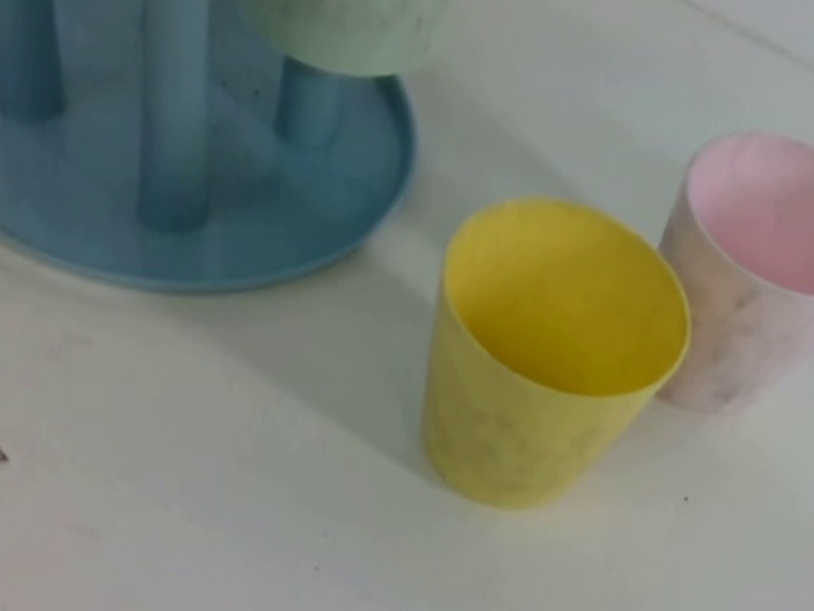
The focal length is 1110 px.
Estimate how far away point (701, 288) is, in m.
0.368
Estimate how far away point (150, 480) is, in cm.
34.8
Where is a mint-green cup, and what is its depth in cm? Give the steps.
Location: (359, 24)
Edges: (251, 23), (438, 23)
Apparent span = 438 - 251 = 187 px
Real span ≈ 6.4 cm
Distance from the camera = focal length · real span / apparent span = 1110 · 6.4 / 187 = 38.0 cm
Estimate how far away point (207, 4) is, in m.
0.351
